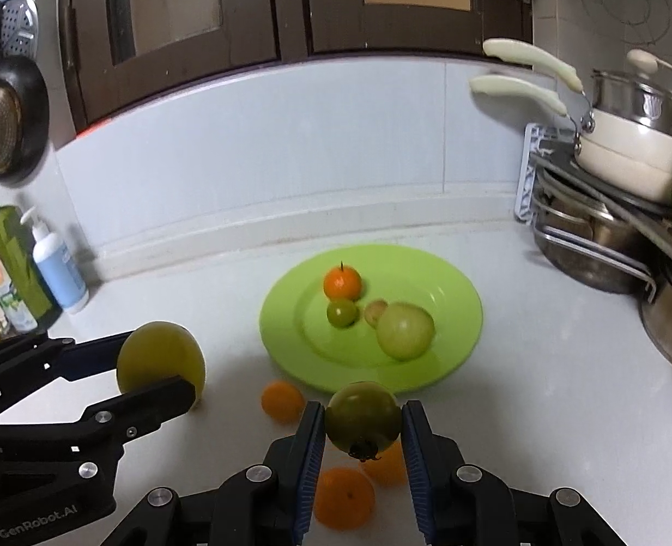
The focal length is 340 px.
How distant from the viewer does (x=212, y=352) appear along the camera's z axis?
32.3cm

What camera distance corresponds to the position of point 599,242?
0.984 feet

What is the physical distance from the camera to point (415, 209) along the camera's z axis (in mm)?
477

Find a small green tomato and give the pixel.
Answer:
[362,417]

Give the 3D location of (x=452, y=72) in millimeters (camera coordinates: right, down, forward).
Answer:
(147, -278, 377)

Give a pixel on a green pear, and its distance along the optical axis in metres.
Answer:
[405,331], 0.261 metres

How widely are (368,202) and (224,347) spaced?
278mm

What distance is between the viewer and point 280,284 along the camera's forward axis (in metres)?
0.37

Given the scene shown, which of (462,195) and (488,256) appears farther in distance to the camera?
(462,195)

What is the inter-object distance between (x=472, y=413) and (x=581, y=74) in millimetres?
430

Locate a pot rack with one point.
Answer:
(669, 241)

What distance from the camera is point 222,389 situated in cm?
28.2

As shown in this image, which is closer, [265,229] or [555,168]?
[555,168]

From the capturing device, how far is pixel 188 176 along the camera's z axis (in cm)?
43.3

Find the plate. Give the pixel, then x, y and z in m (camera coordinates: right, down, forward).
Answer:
[446, 349], at (0.095, 0.064, 0.272)

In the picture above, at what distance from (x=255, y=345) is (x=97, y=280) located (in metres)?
0.38

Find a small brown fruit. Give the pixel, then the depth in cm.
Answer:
[375, 311], 30.5 cm

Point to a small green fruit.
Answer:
[342,313]

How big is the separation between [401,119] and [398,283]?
0.746ft

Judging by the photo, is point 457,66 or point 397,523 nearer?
point 397,523

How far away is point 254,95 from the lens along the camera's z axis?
1.256 ft

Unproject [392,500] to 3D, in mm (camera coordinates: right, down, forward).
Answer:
(36, 152, 185)

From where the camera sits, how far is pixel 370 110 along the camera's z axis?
40.7cm
